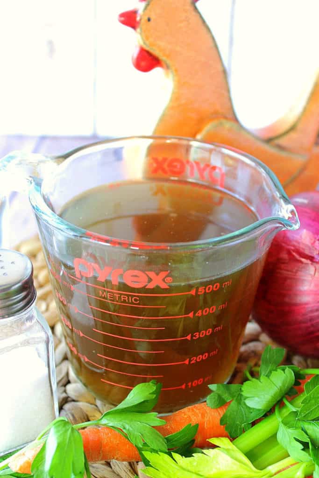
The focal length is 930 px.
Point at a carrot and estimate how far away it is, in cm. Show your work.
Position in the image: (127, 451)
Edge pixels: (9, 464), (225, 411)
Size in the image = √((225 - 9)² + (464 - 411)²) = 222 px
Actual size ≈ 9.7 cm
Distance = focal length × actual size / size in the image = 930 × 9.7 / 222 = 40.6 cm
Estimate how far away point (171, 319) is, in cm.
39.3
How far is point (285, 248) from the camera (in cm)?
44.9
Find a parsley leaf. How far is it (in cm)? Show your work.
Position in the image: (138, 417)
Edge pixels: (133, 389), (142, 445)
Size in the image = √((142 - 133)² + (445 - 389)²) = 57 px
Actual size ≈ 2.3 cm
Distance = focal length × actual size / size in the image = 930 × 2.3 / 57 = 37.5 cm
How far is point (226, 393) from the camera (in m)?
0.409
